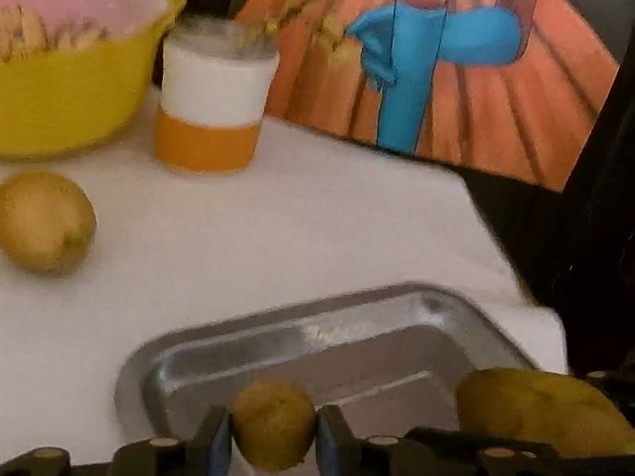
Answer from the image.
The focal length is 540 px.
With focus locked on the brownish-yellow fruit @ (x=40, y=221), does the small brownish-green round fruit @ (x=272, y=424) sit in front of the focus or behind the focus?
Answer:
in front of the focus
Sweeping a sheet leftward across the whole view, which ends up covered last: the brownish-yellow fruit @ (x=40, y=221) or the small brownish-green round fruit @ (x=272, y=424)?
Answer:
the brownish-yellow fruit
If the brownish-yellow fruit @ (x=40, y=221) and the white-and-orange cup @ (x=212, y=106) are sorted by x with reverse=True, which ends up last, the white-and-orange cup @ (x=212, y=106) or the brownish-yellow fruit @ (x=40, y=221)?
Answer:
the brownish-yellow fruit
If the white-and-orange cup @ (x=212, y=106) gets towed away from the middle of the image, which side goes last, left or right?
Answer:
right
